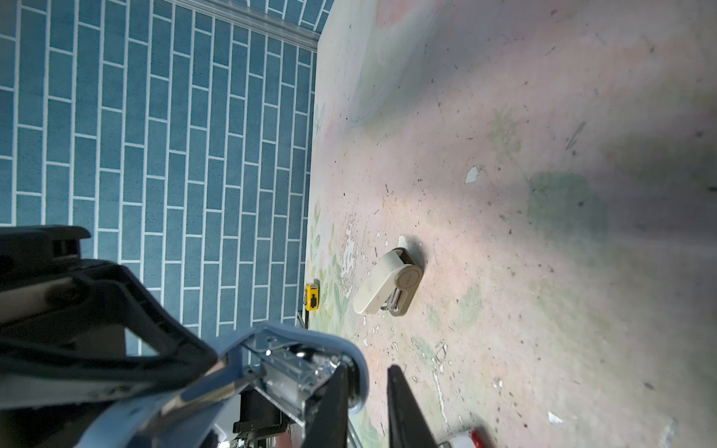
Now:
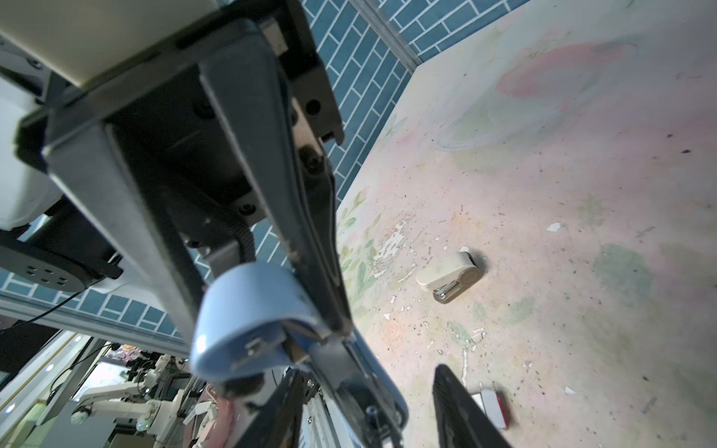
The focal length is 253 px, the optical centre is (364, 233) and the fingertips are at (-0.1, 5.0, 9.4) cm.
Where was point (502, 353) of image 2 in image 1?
[468, 371]
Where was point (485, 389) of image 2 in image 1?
[460, 432]
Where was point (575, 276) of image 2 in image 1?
[512, 239]
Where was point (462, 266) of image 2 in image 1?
[391, 273]
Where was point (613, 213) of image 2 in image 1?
[528, 125]
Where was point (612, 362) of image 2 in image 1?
[595, 363]
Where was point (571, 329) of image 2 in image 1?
[530, 319]
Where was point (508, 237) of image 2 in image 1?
[433, 208]
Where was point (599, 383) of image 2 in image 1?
[587, 402]
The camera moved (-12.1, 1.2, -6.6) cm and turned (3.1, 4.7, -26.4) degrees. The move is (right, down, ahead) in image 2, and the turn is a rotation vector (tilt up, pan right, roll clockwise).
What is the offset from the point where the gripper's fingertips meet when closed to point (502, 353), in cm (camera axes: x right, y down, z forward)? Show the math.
Same point in image 1: (468, 371)
Lens distortion: small
With the camera's turn undone = (468, 371) rotated by (-3.1, -4.7, 26.4) degrees = (373, 414)
Parallax in x = 373 − 502 = -129 px
Pixels from centre = 373 − 364 = 9 px
Depth = (focal length × move right − pixels from centre × move ahead) / parallax = (253 × (-12.1) − 9 × (-6.6)) / (-129) = (-3061.3 − (-59.4)) / (-129) = -3001.9 / (-129) = 23.3 cm
Right of the camera ≈ 12.7 cm
Down from the camera ≈ 10.3 cm
Offset = (right, down, depth) − fingertips = (12.7, 10.3, 23.3) − (-0.1, 5.0, 9.4) = (12.8, 5.3, 13.9) cm
Between the fingers? no
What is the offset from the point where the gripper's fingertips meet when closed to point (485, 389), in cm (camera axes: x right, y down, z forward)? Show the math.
Same point in image 1: (460, 432)
Lens distortion: small
With the camera's turn undone = (460, 432) rotated by (-3.1, -4.7, 26.4) degrees = (338, 471)
Parallax in x = 338 − 485 = -147 px
Pixels from centre = 338 − 364 = -26 px
Depth = (focal length × move right − pixels from centre × move ahead) / parallax = (253 × (-12.1) − (-26) × (-6.6)) / (-147) = (-3061.3 − 171.6) / (-147) = -3232.9 / (-147) = 22.0 cm
Right of the camera ≈ 10.5 cm
Down from the camera ≈ 12.7 cm
Offset = (right, down, depth) − fingertips = (10.5, 12.7, 22.0) − (-0.1, 5.0, 9.4) = (10.6, 7.7, 12.6) cm
Between the fingers? no
